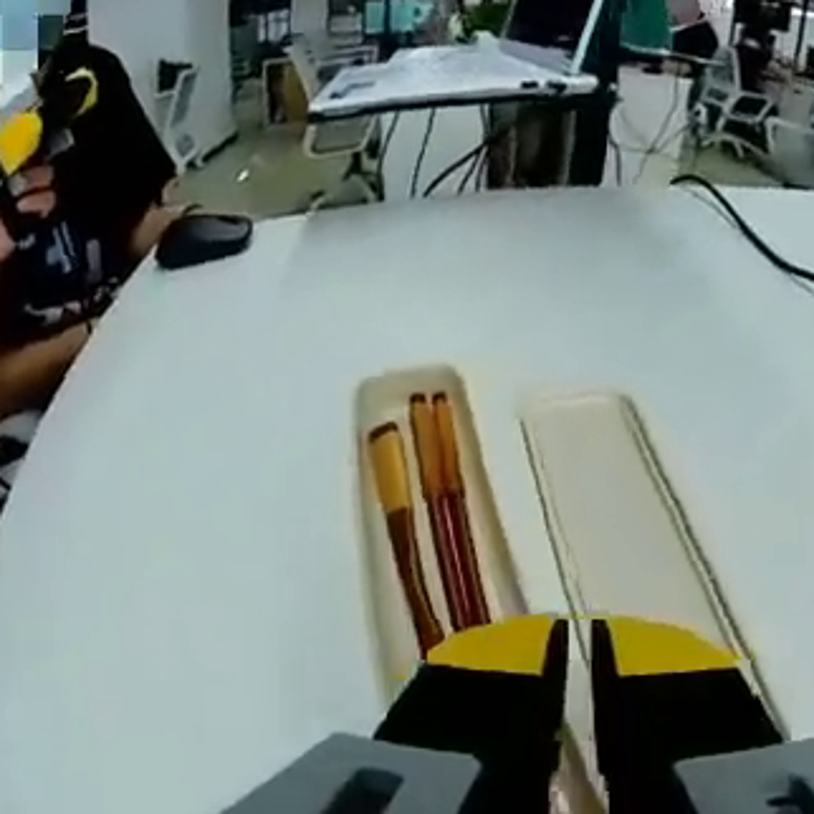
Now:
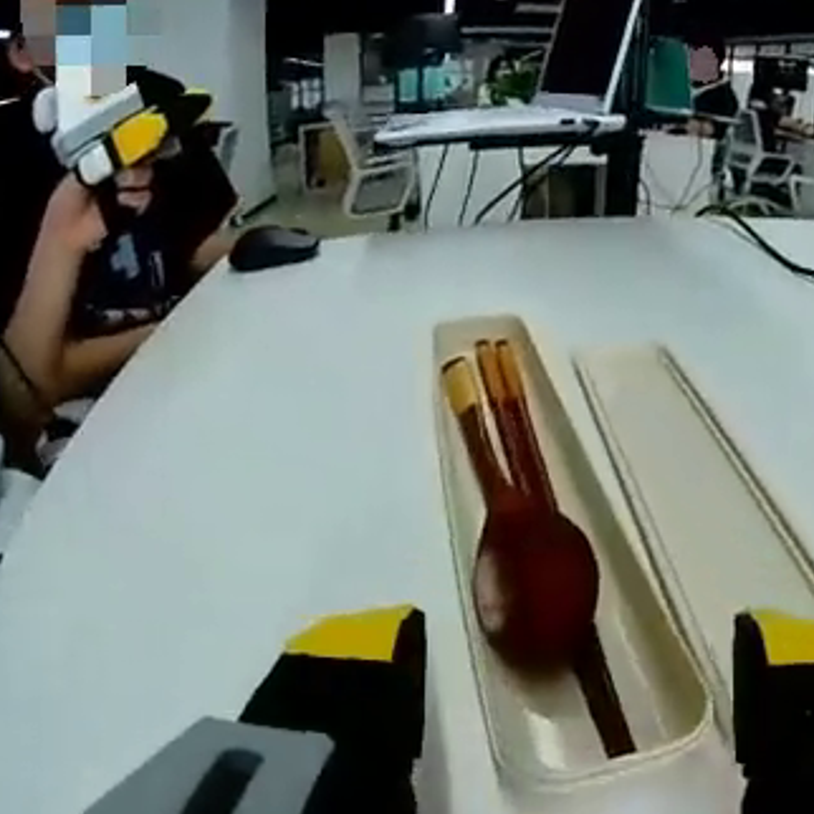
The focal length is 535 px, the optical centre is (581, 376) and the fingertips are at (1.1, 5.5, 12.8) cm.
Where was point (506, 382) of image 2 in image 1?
[445, 451]
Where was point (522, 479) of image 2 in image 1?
[459, 611]
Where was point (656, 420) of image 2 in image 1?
[613, 498]
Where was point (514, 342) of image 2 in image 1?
[452, 400]
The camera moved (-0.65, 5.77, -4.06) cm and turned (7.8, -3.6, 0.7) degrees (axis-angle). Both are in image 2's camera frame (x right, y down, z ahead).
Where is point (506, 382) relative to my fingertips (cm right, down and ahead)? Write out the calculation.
Match in image 1: (445, 451)
Lens distortion: small
With the camera's turn undone = (445, 451) rotated by (-7.8, 3.6, -0.7) degrees = (478, 527)
Disparity in y = 527 - 382 = 145 px
Pixels from centre = 527 - 376 = 151 px
Depth = (focal length * move down - pixels from centre * move ahead) / disparity = (535 * 5.77 - 151 * (-4.06)) / 145 = (3086.95 - (-613.06)) / 145 = 3700.01 / 145 = 25.5 cm
Right of the camera = (x - centre x) * depth / focal length = (506 - 581) * 25.5 / 535 = -3.6 cm
Down from the camera = (y - centre y) * depth / focal length = (382 - 376) * 25.5 / 535 = 0.3 cm
From the fingertips = (right, down, depth) - fingertips = (-3.6, 0.3, 25.5) - (1.1, 5.5, 12.8) = (-4.7, -5.2, 12.7) cm
Between the fingers? no
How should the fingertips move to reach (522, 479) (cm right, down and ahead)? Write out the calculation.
Match in image 1: (459, 611)
Lens distortion: large, but it mostly cancels out here
With the camera's turn undone = (459, 611) rotated by (-7.8, 3.6, -0.7) degrees = (490, 702)
Disparity in y = 702 - 479 = 223 px
Pixels from centre = 702 - 376 = 326 px
Depth = (focal length * move down - pixels from centre * move ahead) / disparity = (535 * 5.77 - 326 * (-4.06)) / 223 = (3086.95 - (-1323.56)) / 223 = 4410.51 / 223 = 19.8 cm
Right of the camera = (x - centre x) * depth / focal length = (522 - 581) * 19.8 / 535 = -2.2 cm
Down from the camera = (y - centre y) * depth / focal length = (479 - 376) * 19.8 / 535 = 3.8 cm
From the fingertips = (right, down, depth) - fingertips = (-2.2, 3.8, 19.8) - (1.1, 5.5, 12.8) = (-3.3, -1.7, 7.0) cm
Between the fingers? no
